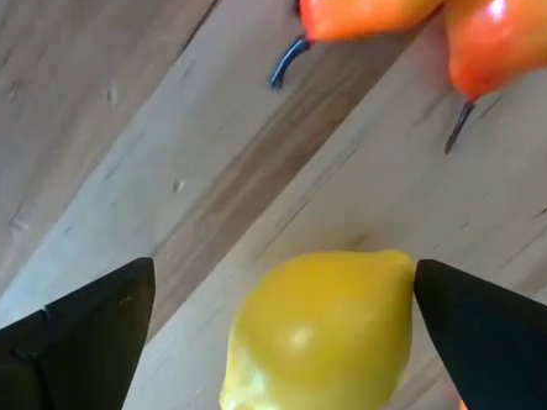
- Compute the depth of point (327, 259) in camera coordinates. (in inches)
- 4 inches.
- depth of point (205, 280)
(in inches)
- 5 inches.
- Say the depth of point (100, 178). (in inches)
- 4 inches.
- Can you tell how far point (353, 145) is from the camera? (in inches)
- 5 inches.
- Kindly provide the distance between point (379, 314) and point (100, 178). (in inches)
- 3 inches.
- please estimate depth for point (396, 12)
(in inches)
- 3 inches.
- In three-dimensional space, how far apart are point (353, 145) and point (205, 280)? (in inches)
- 2 inches.
